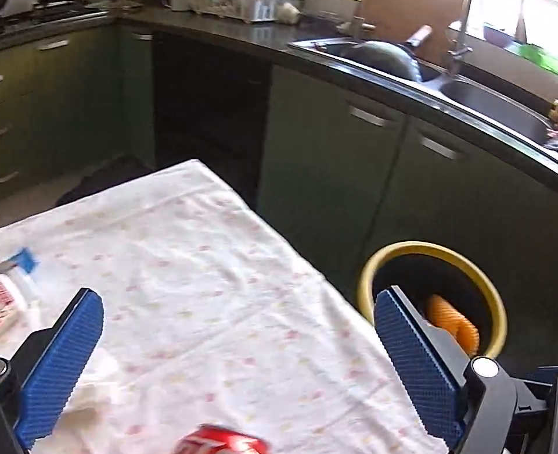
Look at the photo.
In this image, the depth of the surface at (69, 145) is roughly 1.4 m.
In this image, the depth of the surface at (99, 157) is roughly 1.6 m.
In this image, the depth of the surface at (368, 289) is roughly 0.5 m.
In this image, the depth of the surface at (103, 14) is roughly 1.2 m.
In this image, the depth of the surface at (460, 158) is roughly 0.7 m.
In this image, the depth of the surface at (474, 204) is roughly 0.7 m.
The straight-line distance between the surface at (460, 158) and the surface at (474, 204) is 0.1 m.
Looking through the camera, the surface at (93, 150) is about 1.5 m away.
